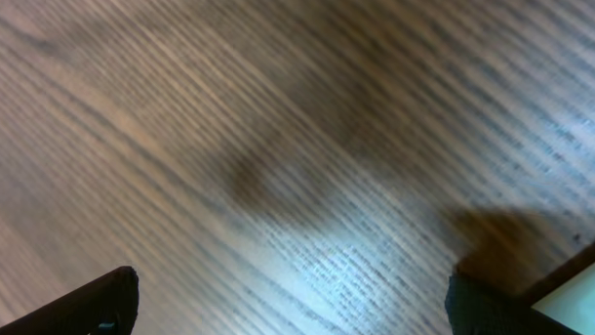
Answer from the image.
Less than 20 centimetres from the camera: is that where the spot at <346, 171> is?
Yes
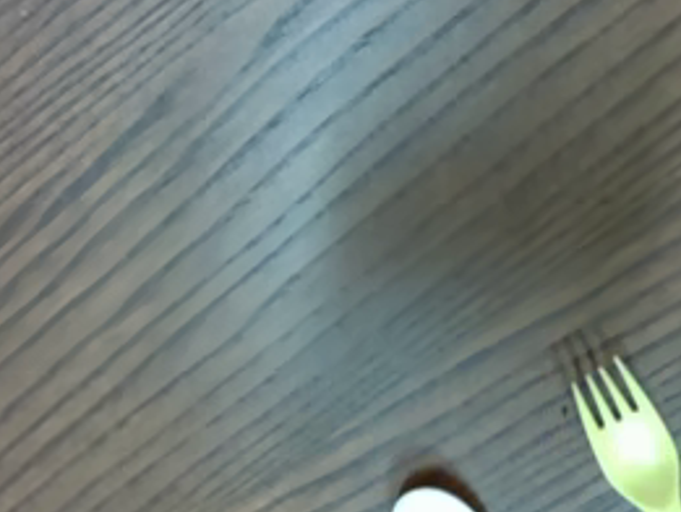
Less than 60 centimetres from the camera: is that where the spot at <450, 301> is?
Yes
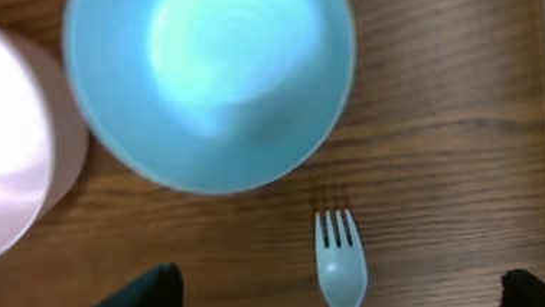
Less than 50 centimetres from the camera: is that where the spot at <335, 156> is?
Yes
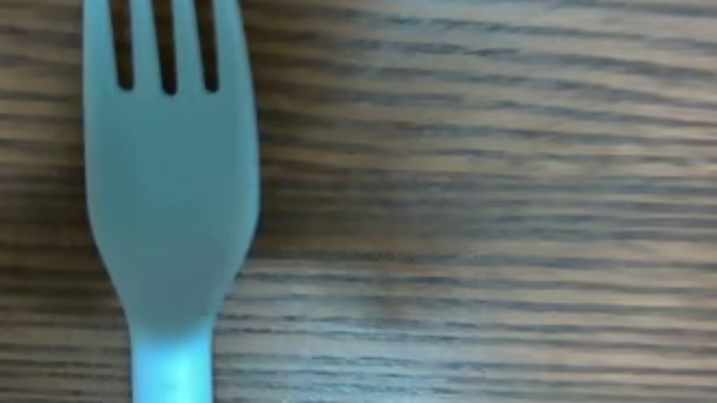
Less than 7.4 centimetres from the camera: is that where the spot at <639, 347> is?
No
